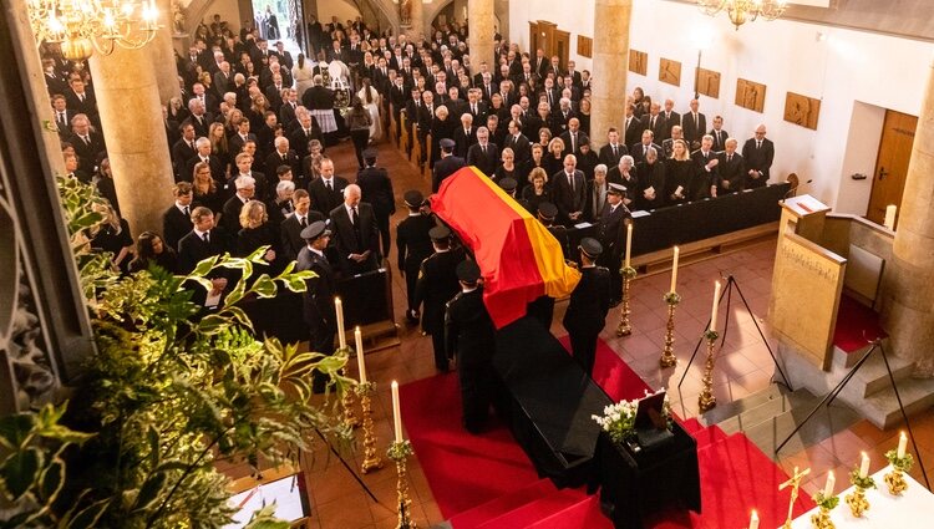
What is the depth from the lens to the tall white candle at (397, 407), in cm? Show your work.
Edge pixels: (394, 380), (399, 442)
Physical span across the line of sight ≈ 38.3 cm
Span in pixels = sqrt((399 - 394)^2 + (442 - 380)^2) = 62 px
Focal length ≈ 750 px
Distance from the camera = focal length * physical span / span in pixels = 750 * 38.3 / 62 = 463.3 cm
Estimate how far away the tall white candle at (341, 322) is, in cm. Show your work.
Edge pixels: (337, 296), (343, 349)
Physical span across the line of sight ≈ 39.1 cm
Span in pixels = sqrt((343 - 337)^2 + (349 - 296)^2) = 53 px
Distance from the camera = focal length * physical span / span in pixels = 750 * 39.1 / 53 = 553.3 cm
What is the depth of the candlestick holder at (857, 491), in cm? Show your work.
Edge pixels: (868, 468), (852, 516)
Physical span across the line of sight ≈ 29.5 cm
Span in pixels = sqrt((868 - 852)^2 + (516 - 468)^2) = 51 px
Distance from the camera = focal length * physical span / span in pixels = 750 * 29.5 / 51 = 433.8 cm
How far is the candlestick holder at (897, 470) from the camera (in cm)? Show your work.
Edge pixels: (895, 449), (892, 495)
Physical span across the line of sight ≈ 27.2 cm
Span in pixels = sqrt((895 - 892)^2 + (495 - 449)^2) = 46 px
Distance from the camera = focal length * physical span / span in pixels = 750 * 27.2 / 46 = 443.5 cm
